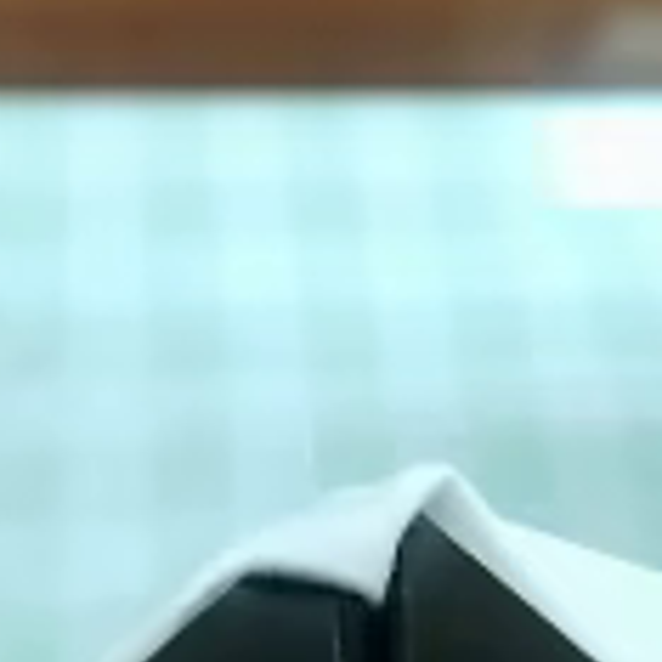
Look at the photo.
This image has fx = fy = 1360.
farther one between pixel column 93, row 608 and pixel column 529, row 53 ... Pixel column 529, row 53
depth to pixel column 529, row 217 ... 731 mm
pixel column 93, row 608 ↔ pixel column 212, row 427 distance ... 105 mm
